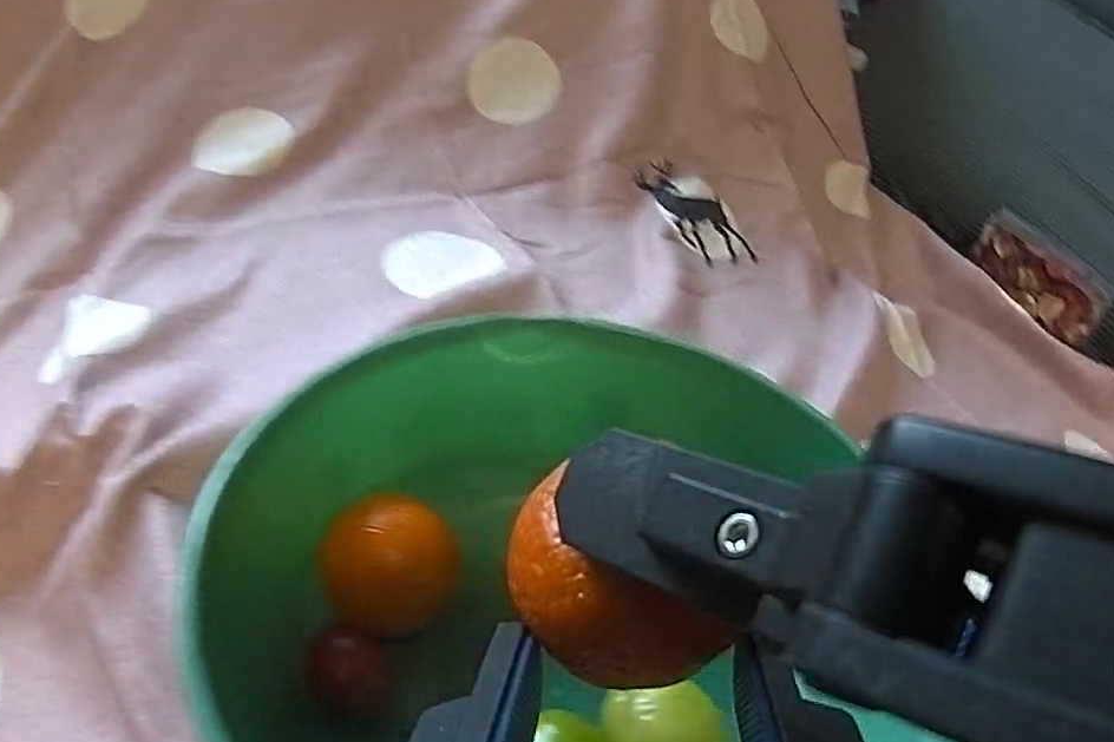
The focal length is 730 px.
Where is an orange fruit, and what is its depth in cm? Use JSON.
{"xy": [392, 552], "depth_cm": 20.1}
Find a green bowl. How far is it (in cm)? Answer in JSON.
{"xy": [457, 414], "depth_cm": 24.1}
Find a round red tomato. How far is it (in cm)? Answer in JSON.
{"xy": [346, 670], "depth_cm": 18.9}
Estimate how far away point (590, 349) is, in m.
0.24
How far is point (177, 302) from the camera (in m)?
0.29
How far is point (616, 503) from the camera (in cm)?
9.7
